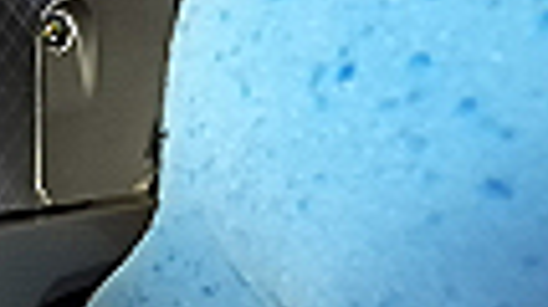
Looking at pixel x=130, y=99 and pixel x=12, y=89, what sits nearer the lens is pixel x=130, y=99.
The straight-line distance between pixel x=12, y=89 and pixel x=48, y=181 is 0.581 m.
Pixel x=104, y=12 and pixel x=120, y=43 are 0.050 m apart.
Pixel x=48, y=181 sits 0.611 m from the camera.
